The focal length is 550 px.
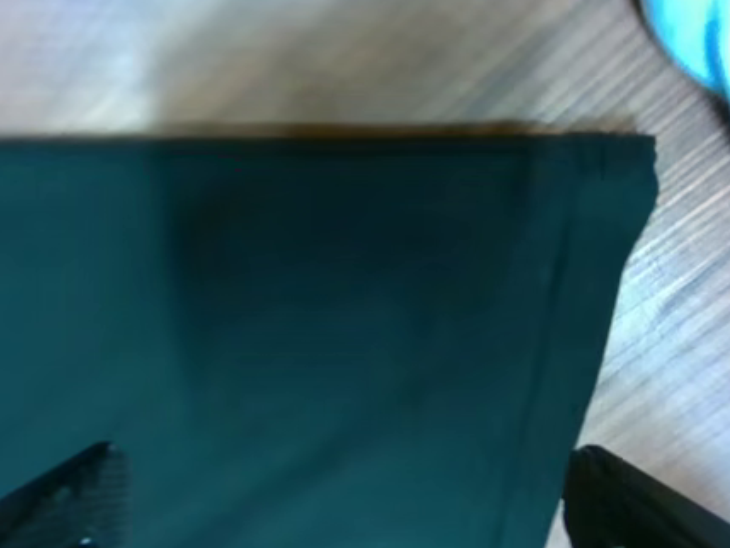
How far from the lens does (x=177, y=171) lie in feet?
0.488

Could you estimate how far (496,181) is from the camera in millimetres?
156

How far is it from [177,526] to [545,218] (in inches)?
6.94

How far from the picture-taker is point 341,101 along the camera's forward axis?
14.3 centimetres

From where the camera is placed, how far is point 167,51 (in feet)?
0.443

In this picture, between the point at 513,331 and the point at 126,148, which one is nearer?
the point at 126,148

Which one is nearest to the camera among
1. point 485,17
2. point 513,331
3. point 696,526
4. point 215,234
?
point 696,526

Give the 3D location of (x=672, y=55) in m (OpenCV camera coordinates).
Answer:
(0.073, -0.052, 0.132)

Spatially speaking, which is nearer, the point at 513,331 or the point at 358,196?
the point at 358,196

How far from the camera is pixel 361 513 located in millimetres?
214

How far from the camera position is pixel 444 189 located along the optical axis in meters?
0.156

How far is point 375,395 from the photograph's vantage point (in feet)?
0.617

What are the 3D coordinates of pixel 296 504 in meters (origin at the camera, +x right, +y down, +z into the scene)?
(-0.026, 0.088, 0.210)

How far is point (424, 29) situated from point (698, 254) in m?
0.109

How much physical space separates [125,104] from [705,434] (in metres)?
0.225

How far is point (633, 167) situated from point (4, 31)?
0.551ft

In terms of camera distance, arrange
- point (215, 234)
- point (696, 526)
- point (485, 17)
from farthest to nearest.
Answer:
point (215, 234)
point (485, 17)
point (696, 526)

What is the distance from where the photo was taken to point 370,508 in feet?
0.701

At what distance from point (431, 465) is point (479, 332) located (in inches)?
2.33

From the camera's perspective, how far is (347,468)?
20.3cm

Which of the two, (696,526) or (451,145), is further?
(451,145)

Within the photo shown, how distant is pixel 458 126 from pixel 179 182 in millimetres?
77

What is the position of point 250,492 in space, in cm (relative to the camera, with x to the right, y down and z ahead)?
(-4.3, 8.2, 20.6)
